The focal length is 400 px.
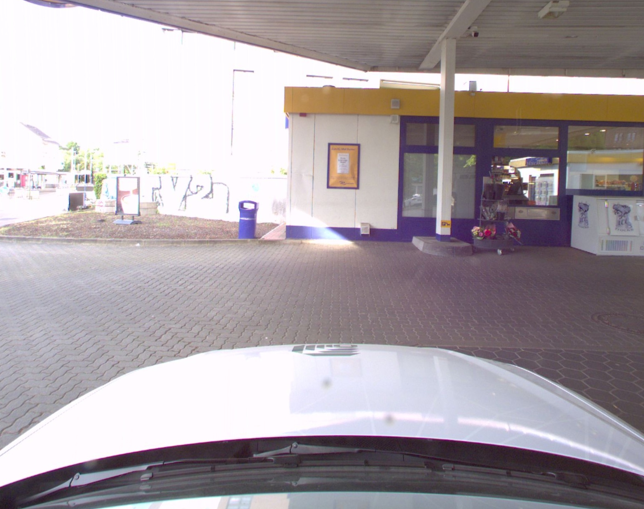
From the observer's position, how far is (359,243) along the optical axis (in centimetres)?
920

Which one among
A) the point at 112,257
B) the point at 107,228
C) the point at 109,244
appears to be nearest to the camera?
the point at 112,257

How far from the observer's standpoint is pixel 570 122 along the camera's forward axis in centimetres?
886

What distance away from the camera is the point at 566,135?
10969mm

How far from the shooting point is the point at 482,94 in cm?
872

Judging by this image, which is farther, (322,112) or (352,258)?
(322,112)

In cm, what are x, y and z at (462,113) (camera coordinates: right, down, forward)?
(321, -317, 880)

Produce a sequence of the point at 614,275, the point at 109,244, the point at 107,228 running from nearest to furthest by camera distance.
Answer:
the point at 614,275 < the point at 109,244 < the point at 107,228

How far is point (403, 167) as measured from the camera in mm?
9198

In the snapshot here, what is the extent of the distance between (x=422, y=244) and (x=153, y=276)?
5204 mm

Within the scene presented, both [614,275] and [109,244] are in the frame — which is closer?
[614,275]

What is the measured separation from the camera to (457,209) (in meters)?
9.32

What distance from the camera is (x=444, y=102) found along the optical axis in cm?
801

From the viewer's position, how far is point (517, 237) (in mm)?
8207

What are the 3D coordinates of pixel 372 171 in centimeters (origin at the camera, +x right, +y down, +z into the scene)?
(118, -192, 914)

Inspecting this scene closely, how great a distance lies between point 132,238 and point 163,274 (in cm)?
384

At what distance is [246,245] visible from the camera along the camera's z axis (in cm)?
930

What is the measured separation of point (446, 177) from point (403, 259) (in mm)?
2064

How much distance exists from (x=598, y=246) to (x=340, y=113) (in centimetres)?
611

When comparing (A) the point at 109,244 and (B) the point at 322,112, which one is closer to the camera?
(B) the point at 322,112

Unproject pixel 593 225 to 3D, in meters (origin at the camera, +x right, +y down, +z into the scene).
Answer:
(5.72, -0.62, 8.45)

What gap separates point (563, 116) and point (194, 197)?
13.7 m

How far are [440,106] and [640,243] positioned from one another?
4.95 m
